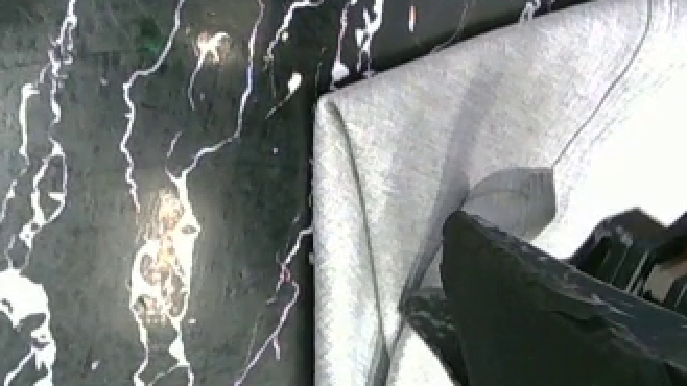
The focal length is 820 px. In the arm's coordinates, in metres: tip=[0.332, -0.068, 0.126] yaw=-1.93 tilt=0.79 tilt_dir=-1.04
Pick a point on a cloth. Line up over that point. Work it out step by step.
Cloth: at (560, 122)
Spot straight below the gripper: (11, 86)
Gap right in the picture ≈ 0.258 m
Gap up in the picture ≈ -0.048 m
Picture right, in the arm's axes = (cos(yaw), sin(yaw)) = (cos(-1.93), sin(-1.93)) = (-0.352, -0.936)
Picture up, in the arm's axes = (-sin(yaw), cos(yaw)) = (0.936, -0.352)
Move = gap right × picture right + gap up × picture up = 0.258 × (-0.352, -0.936) + (-0.048) × (0.936, -0.352) = (-0.136, -0.225) m
Target = tip + move = (0.332, -0.068) + (-0.136, -0.225) = (0.196, -0.293) m
Distance to move = √((-0.136)² + (-0.225)²) = 0.263 m
Lined up before the move (within 0.02 m)? 0.263 ≥ 0.02, so no
